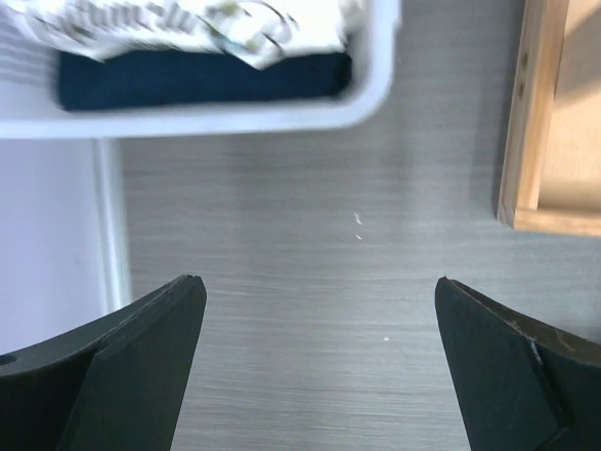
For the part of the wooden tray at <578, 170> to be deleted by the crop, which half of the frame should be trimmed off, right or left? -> Right.
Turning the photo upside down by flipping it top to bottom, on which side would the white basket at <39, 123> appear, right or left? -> Left.
